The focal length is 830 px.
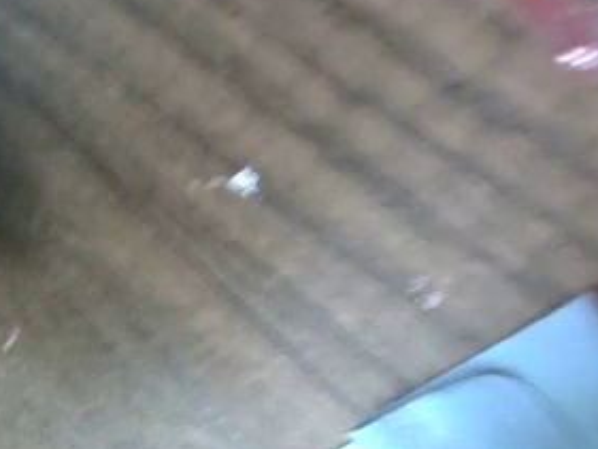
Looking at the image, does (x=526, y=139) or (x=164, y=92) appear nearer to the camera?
(x=526, y=139)

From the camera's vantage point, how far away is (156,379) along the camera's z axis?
14.0 centimetres

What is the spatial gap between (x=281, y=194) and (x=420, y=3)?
0.114 ft

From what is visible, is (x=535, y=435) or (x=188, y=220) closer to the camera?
(x=535, y=435)

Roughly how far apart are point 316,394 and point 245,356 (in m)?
0.01

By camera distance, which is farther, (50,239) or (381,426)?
(50,239)

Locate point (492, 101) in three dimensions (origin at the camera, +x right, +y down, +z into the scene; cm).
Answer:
(2.7, -1.7, 11.6)

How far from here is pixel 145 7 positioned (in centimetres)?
13.9

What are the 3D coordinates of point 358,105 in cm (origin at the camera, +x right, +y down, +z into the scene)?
(0.9, -1.7, 12.5)

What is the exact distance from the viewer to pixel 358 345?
0.12m

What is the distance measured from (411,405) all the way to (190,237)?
1.75 inches

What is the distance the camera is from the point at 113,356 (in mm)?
144

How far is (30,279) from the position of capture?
5.91 inches

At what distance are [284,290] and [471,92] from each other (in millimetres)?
41

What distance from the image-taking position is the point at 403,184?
0.401 ft

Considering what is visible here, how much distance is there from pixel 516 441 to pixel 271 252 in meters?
0.05

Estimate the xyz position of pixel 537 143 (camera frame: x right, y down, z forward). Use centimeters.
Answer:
(3.3, -1.1, 11.4)

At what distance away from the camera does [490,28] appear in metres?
0.12

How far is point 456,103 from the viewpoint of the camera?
0.12 metres

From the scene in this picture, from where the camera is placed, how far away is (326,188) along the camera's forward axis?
12.7 centimetres
